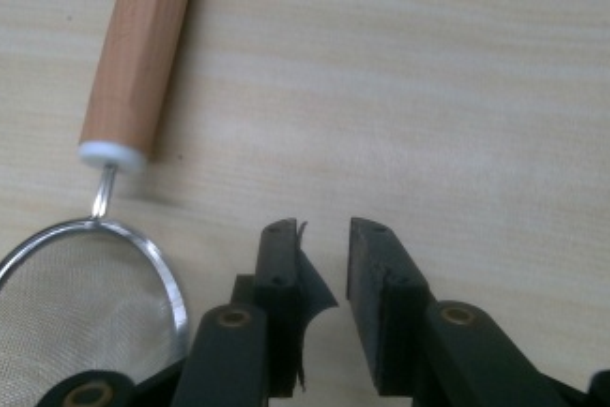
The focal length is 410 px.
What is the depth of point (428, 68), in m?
0.14
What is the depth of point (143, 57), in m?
0.14
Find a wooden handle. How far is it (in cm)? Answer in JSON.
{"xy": [141, 36], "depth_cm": 13.7}
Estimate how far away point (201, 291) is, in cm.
14.1
